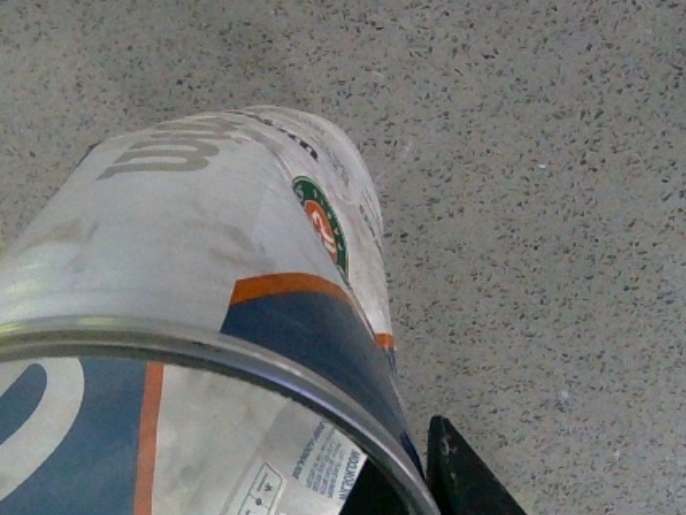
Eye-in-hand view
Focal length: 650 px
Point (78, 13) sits 0.294 meters from the camera.
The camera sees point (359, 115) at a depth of 0.290 meters.
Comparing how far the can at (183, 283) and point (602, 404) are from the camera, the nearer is the can at (183, 283).
